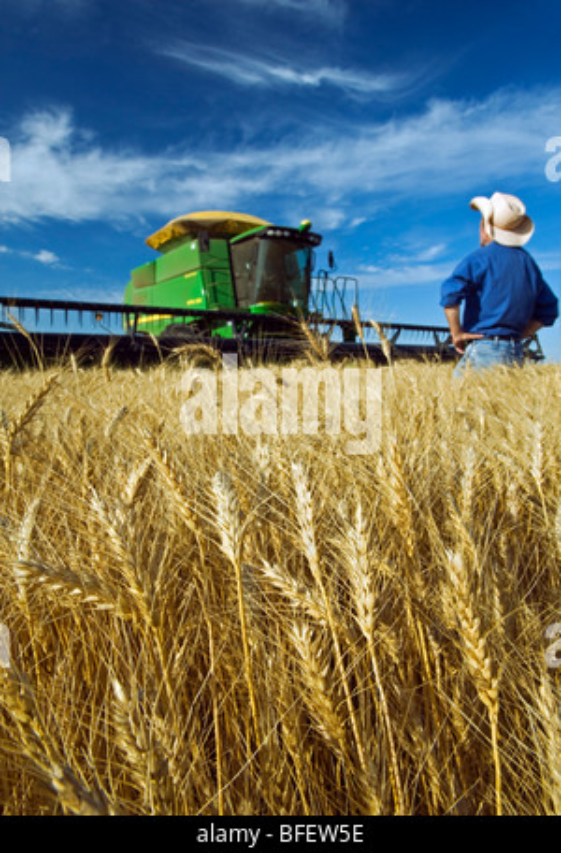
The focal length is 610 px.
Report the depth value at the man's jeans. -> That's 3.36 m.
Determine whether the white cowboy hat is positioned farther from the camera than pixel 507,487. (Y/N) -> Y.
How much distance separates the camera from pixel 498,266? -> 3.21 m.
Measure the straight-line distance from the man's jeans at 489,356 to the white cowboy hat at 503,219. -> Just about 0.72 m.
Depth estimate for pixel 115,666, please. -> That's 1.18 m.
